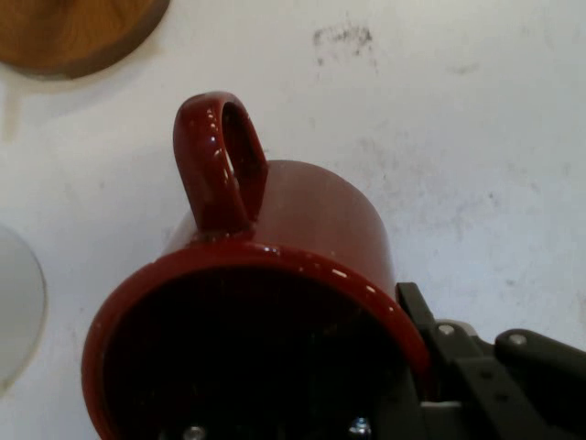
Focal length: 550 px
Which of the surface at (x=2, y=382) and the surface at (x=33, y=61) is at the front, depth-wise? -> surface at (x=2, y=382)
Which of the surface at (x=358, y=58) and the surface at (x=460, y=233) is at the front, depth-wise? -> surface at (x=460, y=233)
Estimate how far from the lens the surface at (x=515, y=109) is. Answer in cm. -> 29.6
